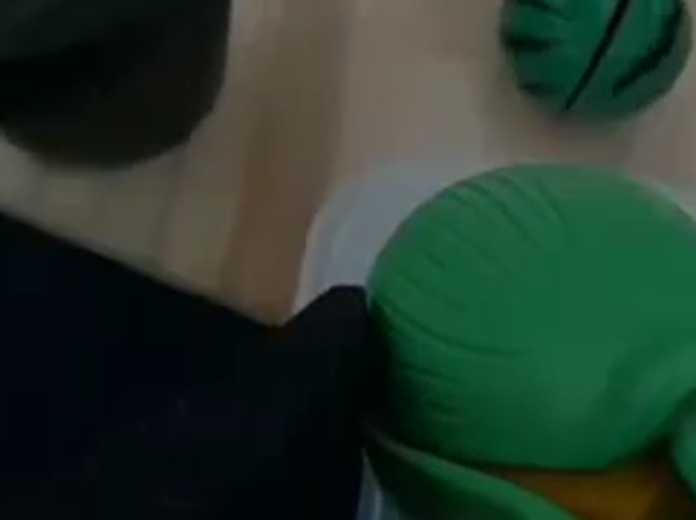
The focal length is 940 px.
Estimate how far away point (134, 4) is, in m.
0.229
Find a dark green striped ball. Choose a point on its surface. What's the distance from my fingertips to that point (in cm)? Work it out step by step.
Where the fingertips would meet: at (561, 340), depth ≈ 11.0 cm
Dark green striped ball: at (593, 18), depth ≈ 28.9 cm
Ahead = object depth − fingertip depth = 28.9 − 11.0 = 17.9 cm
Right of the fingertips ≈ 2.7 cm
Down from the fingertips ≈ -6.8 cm
Distance = √(ahead² + right² + down²) = √(17.9² + 2.7² + (-6.8)²) = 19.3 cm
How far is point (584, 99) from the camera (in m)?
0.298
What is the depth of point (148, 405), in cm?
27.5
